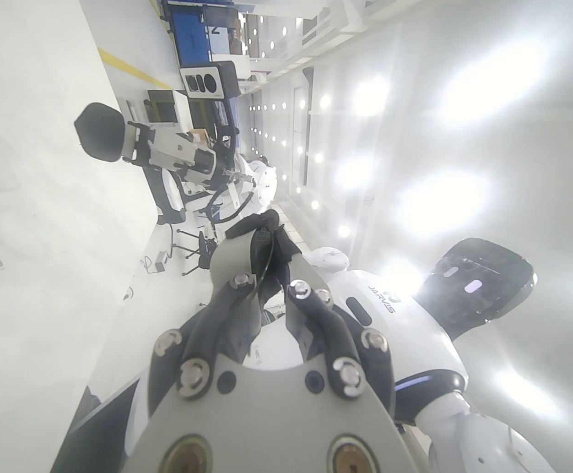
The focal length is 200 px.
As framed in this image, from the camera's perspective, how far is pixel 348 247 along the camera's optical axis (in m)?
4.912

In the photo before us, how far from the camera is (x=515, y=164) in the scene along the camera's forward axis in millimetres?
1905

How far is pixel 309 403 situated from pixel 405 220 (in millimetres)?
3439

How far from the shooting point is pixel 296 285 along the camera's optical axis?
97mm

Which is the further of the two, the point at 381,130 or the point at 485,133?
the point at 381,130

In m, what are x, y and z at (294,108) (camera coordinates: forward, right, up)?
(6.225, 0.209, 3.884)

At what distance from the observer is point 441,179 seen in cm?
243.2

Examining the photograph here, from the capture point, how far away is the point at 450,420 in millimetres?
336

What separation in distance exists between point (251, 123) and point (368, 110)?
5.476 metres

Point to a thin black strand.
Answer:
(272, 257)

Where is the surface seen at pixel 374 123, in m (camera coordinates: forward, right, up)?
(3.376, 1.401, 1.824)

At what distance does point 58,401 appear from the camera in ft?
0.767

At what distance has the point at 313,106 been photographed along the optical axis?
541.5 centimetres

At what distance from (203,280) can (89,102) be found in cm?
347.8

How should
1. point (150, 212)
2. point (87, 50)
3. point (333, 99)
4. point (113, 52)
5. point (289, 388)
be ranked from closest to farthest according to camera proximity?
point (289, 388) < point (87, 50) < point (150, 212) < point (113, 52) < point (333, 99)

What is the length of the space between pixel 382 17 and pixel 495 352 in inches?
169.03

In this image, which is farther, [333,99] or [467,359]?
[333,99]

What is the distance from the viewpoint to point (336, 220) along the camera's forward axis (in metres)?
5.338
